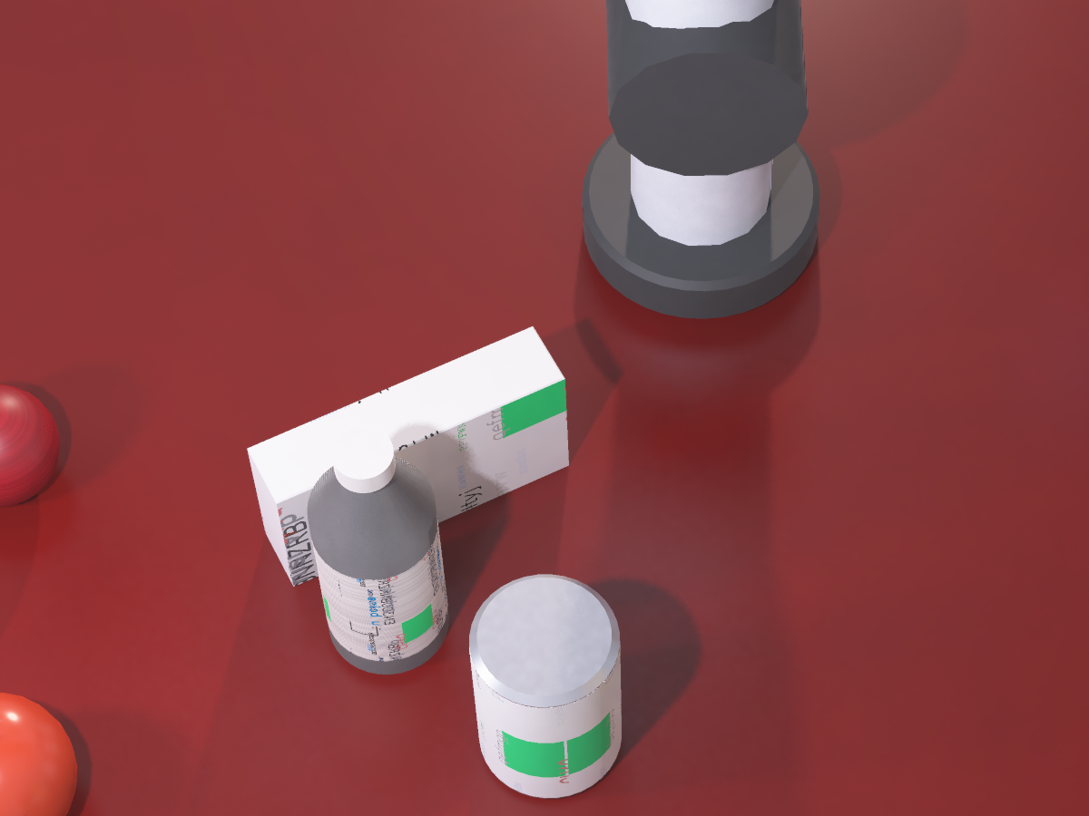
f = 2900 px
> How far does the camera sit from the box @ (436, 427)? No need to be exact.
1.5 m.
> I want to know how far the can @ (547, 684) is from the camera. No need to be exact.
1.4 m.
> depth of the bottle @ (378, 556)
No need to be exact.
1.4 m.
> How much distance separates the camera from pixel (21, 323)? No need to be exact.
1.7 m.
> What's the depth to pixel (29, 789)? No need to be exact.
1.4 m.
